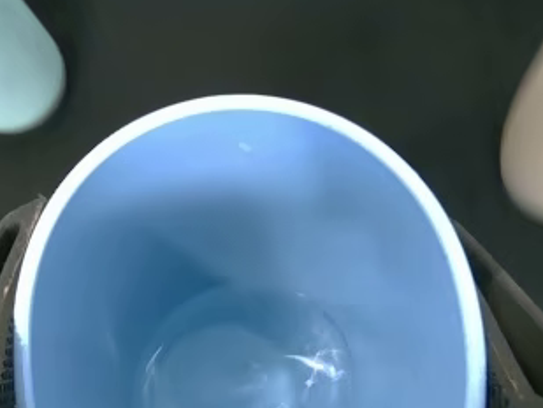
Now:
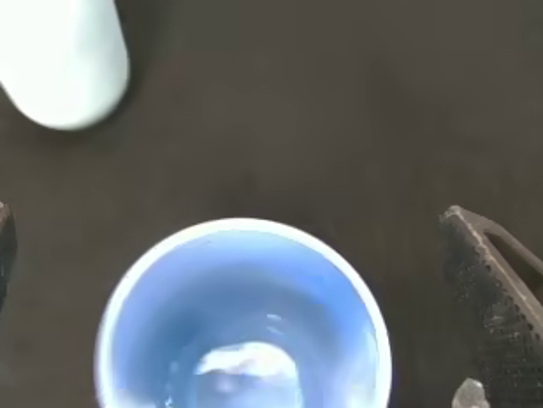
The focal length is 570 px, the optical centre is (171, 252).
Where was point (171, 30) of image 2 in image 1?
[97, 12]
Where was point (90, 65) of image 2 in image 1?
[24, 77]
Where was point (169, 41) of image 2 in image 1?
[97, 23]
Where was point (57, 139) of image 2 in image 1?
[13, 143]
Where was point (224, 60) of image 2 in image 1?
[149, 34]
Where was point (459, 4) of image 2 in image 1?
out of view
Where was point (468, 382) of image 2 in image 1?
hidden
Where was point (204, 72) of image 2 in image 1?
[134, 50]
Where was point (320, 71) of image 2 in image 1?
[239, 28]
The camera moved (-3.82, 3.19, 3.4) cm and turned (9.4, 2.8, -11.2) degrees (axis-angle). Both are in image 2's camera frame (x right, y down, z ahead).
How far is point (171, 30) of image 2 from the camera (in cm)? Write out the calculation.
In image 1: (97, 12)
Lens distortion: small
Corrected for the turn = (97, 12) rotated by (-9.4, -2.8, 11.2) degrees = (110, 103)
Disparity in y = 103 - 30 = 73 px
Pixels from centre = 103 - 252 = -149 px
Depth = (focal length × move down - pixels from centre × move ahead) / disparity = (570 × 3.19 - (-149) × 3.4) / 73 = (1818.3 - (-506.6)) / 73 = 2324.9 / 73 = 31.8 cm
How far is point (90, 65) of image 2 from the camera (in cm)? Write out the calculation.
In image 1: (24, 77)
Lens distortion: small
Corrected for the turn = (24, 77) rotated by (-9.4, -2.8, 11.2) degrees = (28, 146)
Disparity in y = 146 - 65 = 81 px
Pixels from centre = 146 - 252 = -106 px
Depth = (focal length × move down - pixels from centre × move ahead) / disparity = (570 × 3.19 - (-106) × 3.4) / 81 = (1818.3 - (-360.4)) / 81 = 2178.7 / 81 = 26.9 cm
